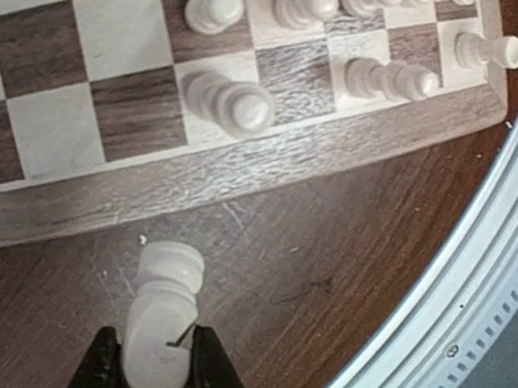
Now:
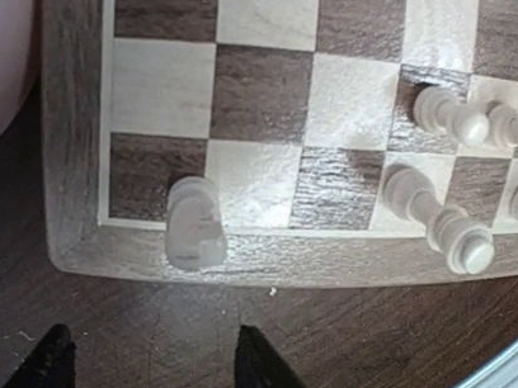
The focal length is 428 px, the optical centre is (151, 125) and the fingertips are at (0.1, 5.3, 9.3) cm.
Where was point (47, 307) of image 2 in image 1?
out of view
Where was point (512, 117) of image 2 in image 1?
out of view
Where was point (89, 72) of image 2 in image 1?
out of view
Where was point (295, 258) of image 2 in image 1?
[127, 190]
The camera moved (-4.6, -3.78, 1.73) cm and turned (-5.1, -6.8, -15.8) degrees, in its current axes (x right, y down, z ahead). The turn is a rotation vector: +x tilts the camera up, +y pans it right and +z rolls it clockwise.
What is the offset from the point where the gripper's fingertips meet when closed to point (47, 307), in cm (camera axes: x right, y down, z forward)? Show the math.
Same point in image 1: out of view, so can't triangulate
Depth by eye: about 18.3 cm
Right of the camera: about -4.8 cm
Down from the camera: about 8.5 cm
Offset = (right, down, depth) - fingertips = (-4.8, 8.5, 18.3) - (0.1, 5.3, 9.3) = (-4.9, 3.2, 9.0) cm
Between the fingers? no
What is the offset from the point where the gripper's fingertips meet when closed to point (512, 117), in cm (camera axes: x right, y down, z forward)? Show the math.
Same point in image 1: out of view, so can't triangulate
Depth by eye: about 11.3 cm
Right of the camera: about 12.6 cm
Down from the camera: about -0.3 cm
Offset = (right, down, depth) - fingertips = (12.6, -0.3, 11.3) - (0.1, 5.3, 9.3) = (12.5, -5.6, 2.0) cm
Between the fingers? no
